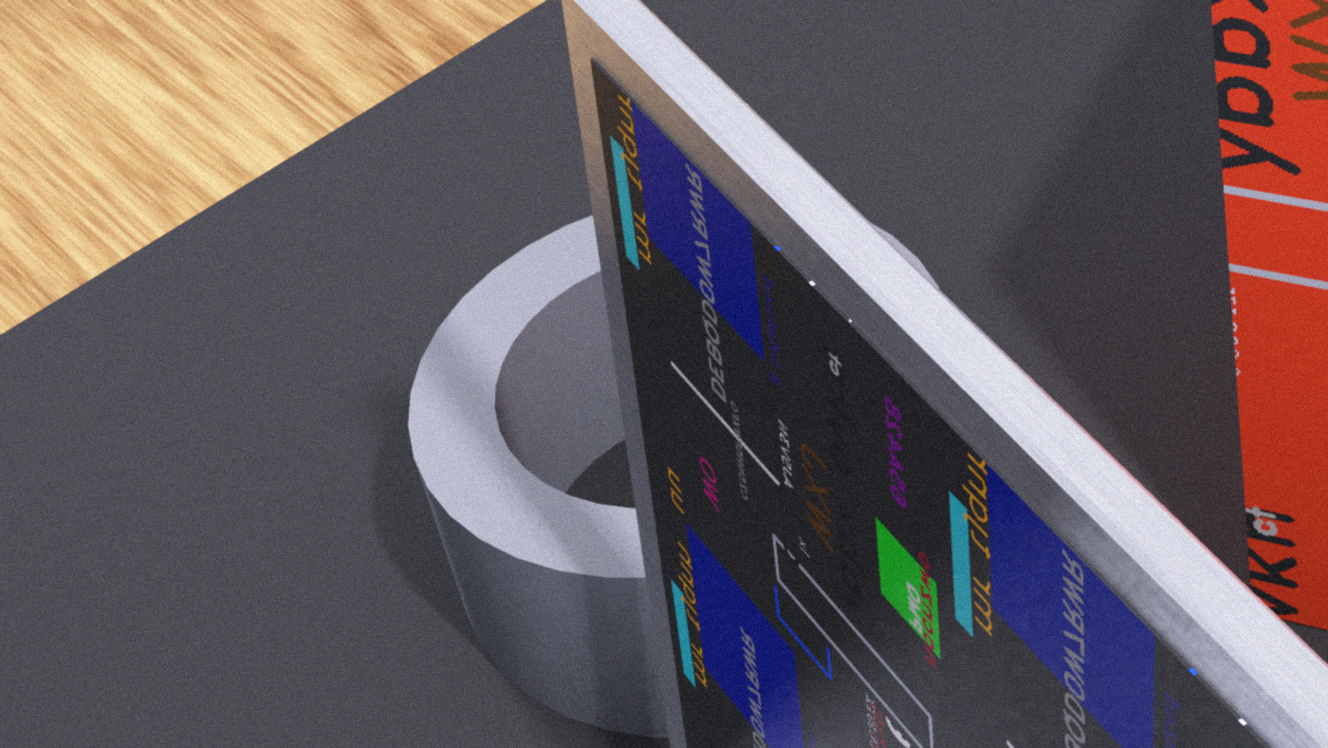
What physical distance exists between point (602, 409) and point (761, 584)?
186mm

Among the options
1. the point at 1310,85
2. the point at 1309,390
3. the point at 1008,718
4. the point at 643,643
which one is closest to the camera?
the point at 1008,718

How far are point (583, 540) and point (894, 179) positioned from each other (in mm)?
171

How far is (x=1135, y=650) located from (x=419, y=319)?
371mm

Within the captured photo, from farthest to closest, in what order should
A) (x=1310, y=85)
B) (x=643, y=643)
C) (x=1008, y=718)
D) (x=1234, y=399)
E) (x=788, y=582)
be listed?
(x=1234, y=399), (x=643, y=643), (x=1310, y=85), (x=788, y=582), (x=1008, y=718)

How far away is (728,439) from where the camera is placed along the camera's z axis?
1.495 ft

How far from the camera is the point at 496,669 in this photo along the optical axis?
0.617 m

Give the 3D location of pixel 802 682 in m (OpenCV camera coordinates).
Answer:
(0.022, 0.049, 0.469)

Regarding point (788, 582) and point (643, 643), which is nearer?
point (788, 582)

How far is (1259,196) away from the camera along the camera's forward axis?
513mm

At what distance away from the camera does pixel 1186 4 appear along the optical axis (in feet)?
2.411

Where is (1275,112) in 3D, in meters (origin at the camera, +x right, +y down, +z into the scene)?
(0.103, -0.044, 0.498)

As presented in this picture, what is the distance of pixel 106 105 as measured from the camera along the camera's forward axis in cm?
211.9

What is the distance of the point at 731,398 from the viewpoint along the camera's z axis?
446 millimetres

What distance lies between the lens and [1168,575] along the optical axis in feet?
1.113

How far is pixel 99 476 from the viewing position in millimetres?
682

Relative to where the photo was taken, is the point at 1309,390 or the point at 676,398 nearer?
the point at 676,398

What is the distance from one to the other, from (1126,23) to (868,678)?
33.3 centimetres

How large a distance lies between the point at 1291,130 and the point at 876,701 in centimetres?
13.0

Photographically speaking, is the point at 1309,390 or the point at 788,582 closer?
the point at 788,582

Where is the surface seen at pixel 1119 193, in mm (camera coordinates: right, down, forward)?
(106, -42, 689)

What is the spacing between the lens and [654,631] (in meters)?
0.535

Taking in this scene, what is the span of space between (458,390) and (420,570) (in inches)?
2.04
